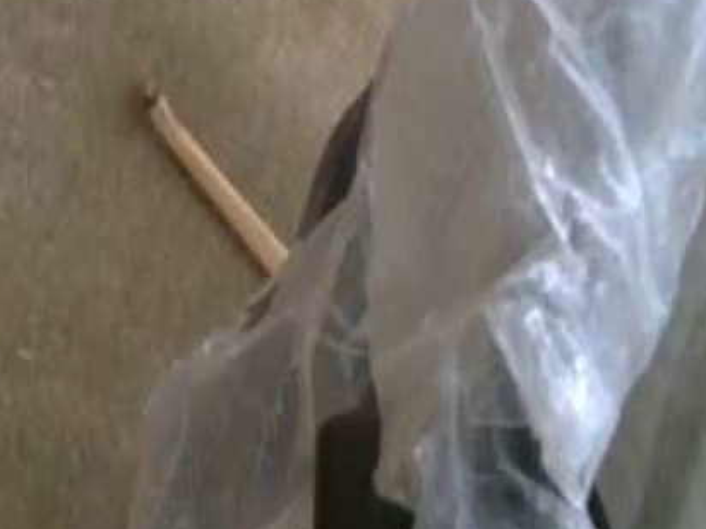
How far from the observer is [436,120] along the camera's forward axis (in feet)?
0.39

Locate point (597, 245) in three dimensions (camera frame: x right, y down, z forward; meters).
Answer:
(0.030, -0.002, 0.104)

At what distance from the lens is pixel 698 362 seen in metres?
0.11

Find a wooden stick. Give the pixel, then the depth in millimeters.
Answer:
[213,177], 566 millimeters

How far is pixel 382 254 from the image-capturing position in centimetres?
12.5

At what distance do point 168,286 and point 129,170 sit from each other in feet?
0.20

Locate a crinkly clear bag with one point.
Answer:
[511,298]

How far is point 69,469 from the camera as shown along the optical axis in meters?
0.47

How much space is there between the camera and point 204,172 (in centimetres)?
56.4

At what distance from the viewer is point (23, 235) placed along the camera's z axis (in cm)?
49.3

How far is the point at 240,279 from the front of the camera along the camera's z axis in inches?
21.68

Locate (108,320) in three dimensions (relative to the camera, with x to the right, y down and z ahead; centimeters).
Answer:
(-14.7, 2.6, 50.3)

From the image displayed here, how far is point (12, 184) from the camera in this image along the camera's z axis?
1.637 ft
